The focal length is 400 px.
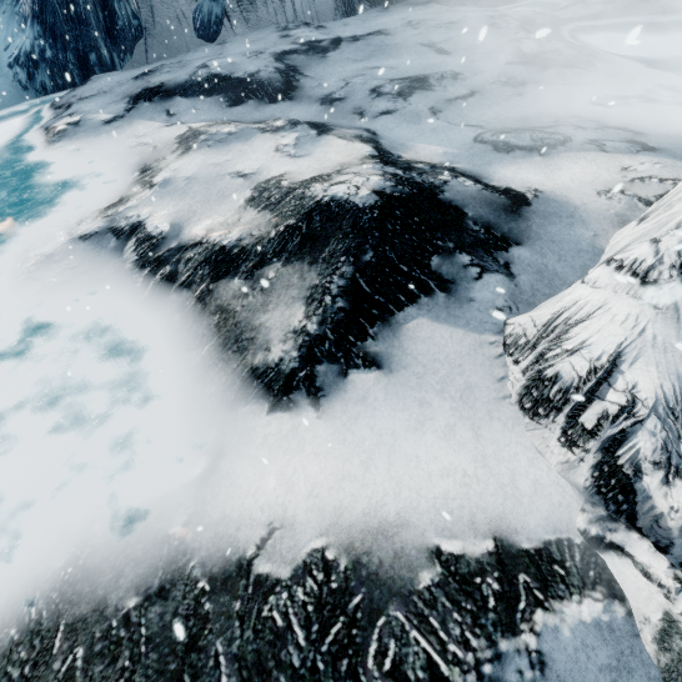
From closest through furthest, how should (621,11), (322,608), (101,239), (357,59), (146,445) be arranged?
1. (322,608)
2. (146,445)
3. (101,239)
4. (357,59)
5. (621,11)

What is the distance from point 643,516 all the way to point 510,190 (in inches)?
177

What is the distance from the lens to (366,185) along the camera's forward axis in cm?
515

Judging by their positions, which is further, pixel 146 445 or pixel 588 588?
pixel 146 445

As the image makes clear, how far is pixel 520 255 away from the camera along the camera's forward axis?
188 inches

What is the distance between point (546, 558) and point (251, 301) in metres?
3.56

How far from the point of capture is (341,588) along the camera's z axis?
2722mm

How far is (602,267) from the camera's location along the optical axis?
365 cm

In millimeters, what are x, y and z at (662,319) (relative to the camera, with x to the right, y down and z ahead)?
(2469, -178, 3184)

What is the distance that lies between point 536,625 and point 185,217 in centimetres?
609

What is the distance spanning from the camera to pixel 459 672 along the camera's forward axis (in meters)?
2.36

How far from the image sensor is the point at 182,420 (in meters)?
3.96

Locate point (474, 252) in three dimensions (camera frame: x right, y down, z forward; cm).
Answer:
(155, -105, 473)

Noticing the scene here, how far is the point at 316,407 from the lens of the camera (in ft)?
12.4

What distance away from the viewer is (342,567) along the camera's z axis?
284 centimetres

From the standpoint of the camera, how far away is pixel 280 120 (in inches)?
309

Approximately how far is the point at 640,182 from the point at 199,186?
6.62 metres

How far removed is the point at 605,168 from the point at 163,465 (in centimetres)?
720

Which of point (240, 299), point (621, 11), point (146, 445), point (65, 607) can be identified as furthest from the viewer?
point (621, 11)

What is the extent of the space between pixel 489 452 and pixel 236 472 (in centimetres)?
214

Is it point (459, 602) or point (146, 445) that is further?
point (146, 445)

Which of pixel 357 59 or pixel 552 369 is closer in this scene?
pixel 552 369

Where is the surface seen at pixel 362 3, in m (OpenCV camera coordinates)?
(0.87, -13.93, 15.80)
